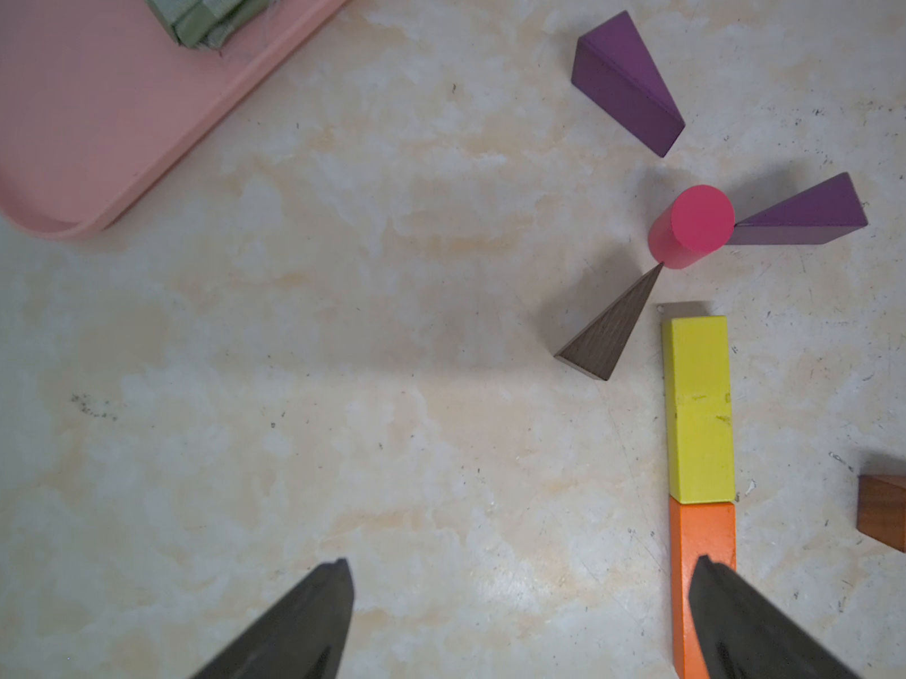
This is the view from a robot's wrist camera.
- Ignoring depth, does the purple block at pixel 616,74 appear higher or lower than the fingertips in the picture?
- higher
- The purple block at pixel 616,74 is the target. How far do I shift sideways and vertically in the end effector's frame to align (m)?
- right: 0.050 m, then up: 0.120 m
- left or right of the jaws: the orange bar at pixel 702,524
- right
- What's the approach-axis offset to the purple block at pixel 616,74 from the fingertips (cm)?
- 15.6 cm
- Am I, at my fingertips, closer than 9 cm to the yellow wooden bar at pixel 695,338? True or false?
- false
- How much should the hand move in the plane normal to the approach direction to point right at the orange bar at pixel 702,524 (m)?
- right: 0.097 m, then down: 0.068 m
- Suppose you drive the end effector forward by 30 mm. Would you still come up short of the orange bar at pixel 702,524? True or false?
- true
